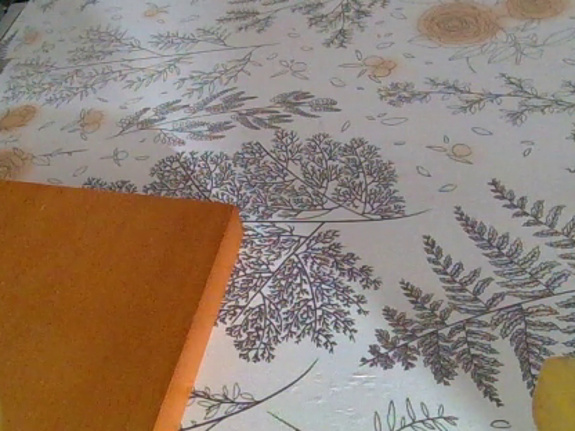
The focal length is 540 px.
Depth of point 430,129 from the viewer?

23.1 centimeters.

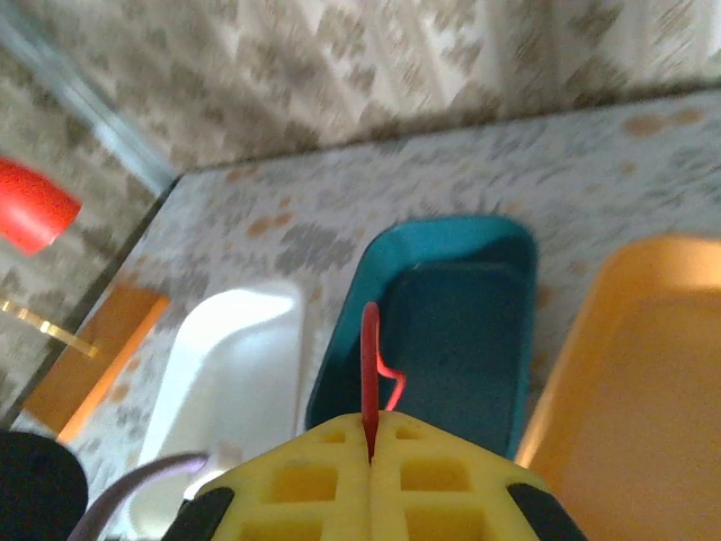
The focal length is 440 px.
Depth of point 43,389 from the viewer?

59.6 centimeters.

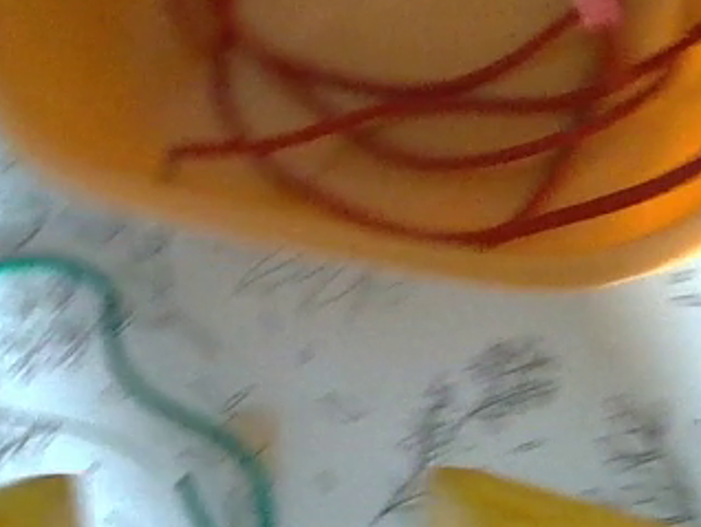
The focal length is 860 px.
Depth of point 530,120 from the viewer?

20.6 centimeters.

